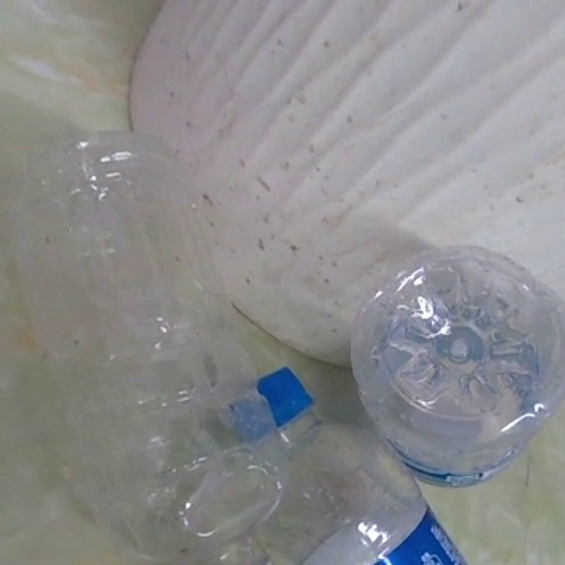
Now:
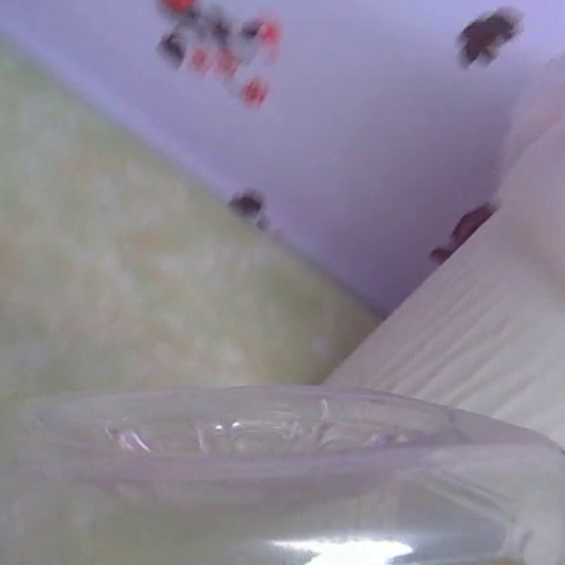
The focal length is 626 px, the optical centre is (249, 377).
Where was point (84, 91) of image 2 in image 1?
out of view
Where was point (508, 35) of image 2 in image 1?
out of view
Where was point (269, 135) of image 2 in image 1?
out of view
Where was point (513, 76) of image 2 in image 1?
out of view
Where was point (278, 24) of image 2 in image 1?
out of view
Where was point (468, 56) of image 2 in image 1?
out of view
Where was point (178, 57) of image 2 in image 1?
out of view
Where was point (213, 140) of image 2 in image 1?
out of view
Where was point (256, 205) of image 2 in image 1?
out of view
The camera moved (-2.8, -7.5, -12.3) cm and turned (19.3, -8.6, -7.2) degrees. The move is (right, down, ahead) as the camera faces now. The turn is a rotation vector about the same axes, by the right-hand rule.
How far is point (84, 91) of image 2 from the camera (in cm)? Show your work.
In image 1: out of view, so can't triangulate
Depth by eye ~ 53.0 cm
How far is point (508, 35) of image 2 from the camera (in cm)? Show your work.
In image 1: out of view, so can't triangulate
Depth by eye ~ 44.5 cm
